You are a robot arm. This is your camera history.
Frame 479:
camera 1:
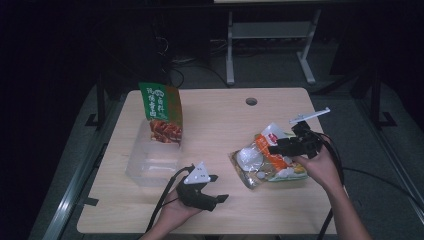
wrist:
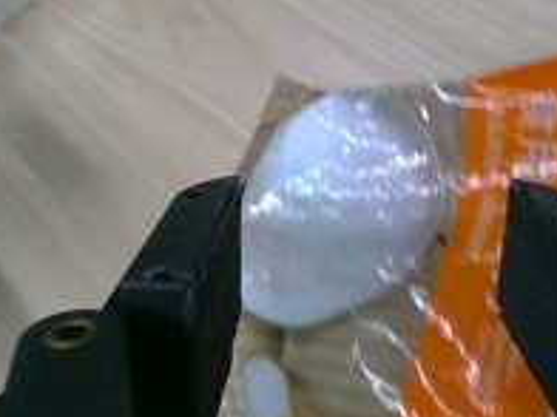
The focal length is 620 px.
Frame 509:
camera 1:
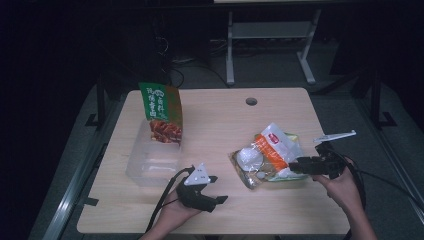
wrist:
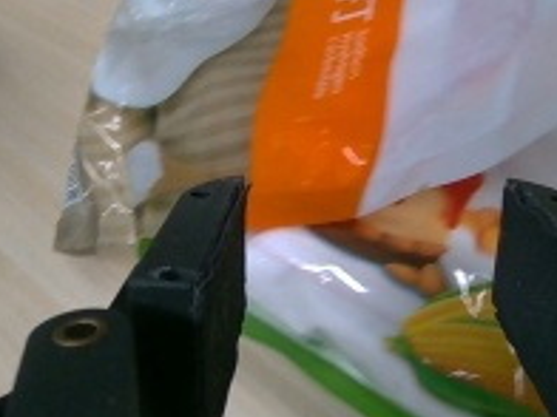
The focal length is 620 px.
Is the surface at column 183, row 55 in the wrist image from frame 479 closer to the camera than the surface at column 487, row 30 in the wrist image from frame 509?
No
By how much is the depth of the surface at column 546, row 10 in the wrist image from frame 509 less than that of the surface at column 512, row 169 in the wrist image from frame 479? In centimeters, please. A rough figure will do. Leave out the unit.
5
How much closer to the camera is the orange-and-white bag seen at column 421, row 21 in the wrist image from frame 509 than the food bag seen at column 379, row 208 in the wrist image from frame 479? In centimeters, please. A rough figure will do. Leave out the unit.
4
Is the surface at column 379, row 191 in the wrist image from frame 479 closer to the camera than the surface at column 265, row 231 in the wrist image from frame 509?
No
